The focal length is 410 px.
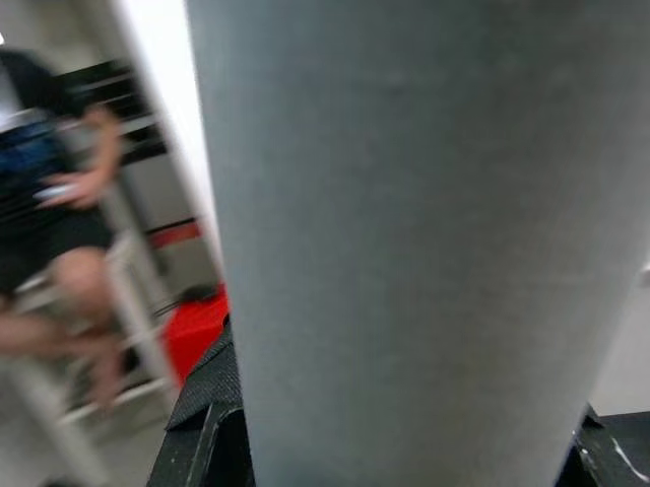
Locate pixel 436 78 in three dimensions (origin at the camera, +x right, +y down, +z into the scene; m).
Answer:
(0.010, -0.014, 0.037)

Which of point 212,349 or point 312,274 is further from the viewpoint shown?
point 212,349

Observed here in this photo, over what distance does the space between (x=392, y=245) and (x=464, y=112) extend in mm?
15

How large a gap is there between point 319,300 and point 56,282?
3.469ft

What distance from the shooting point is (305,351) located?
52 mm

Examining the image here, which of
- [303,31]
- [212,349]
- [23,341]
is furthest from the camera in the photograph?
[23,341]

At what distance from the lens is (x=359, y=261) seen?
4.5 centimetres

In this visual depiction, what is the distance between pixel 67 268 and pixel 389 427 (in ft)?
3.406

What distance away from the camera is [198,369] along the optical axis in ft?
0.238

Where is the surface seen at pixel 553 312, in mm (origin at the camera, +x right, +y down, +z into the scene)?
(26, 8, 47)

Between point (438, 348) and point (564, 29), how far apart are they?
0.113ft

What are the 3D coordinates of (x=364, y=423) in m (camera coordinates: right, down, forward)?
(0.005, 0.024, 0.054)

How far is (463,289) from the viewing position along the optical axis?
0.148 ft

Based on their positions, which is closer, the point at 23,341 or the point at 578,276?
the point at 578,276

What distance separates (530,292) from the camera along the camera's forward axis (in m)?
0.046

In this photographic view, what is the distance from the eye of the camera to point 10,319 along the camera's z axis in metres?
0.918

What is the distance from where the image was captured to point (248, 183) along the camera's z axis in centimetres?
4.6

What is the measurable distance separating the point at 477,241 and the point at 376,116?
0.055ft

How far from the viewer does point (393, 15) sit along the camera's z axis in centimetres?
3.6

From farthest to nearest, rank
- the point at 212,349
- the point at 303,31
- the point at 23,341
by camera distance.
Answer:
1. the point at 23,341
2. the point at 212,349
3. the point at 303,31

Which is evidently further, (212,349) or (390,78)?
(212,349)

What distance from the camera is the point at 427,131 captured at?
0.126 ft

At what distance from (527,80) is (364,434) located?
46 mm
